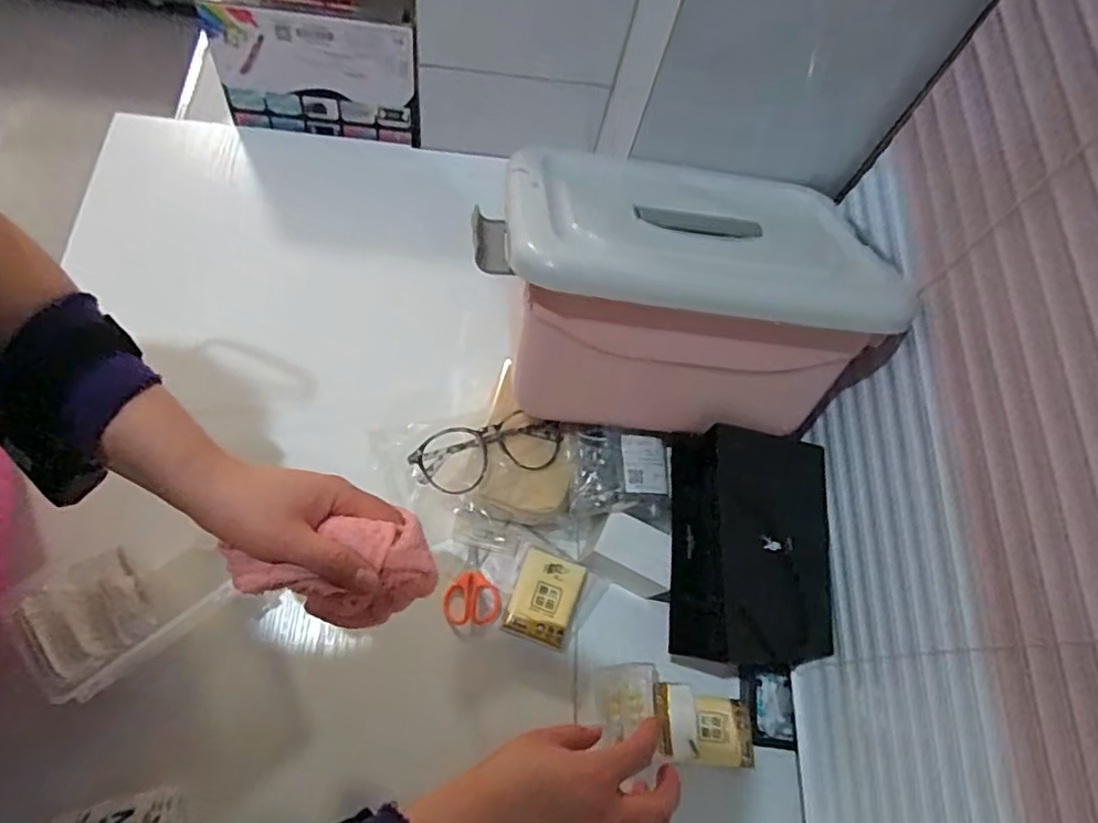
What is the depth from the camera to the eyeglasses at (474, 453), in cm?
52.1
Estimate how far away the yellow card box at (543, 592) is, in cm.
54.4
